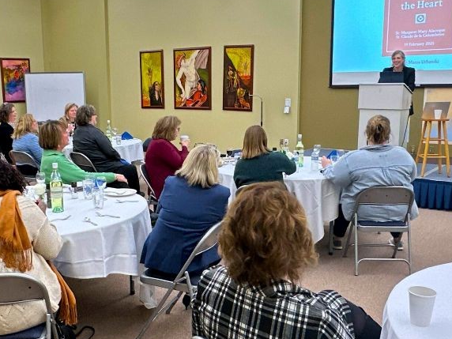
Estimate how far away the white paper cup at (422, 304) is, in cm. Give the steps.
Edge pixels: (422, 286), (422, 327)
Real span ≈ 13.7 cm
Span in the image = 327 − 286 = 41 px
Focal length ≈ 510 px
Distance from the camera = focal length × real span / span in the image = 510 × 13.7 / 41 = 170.4 cm
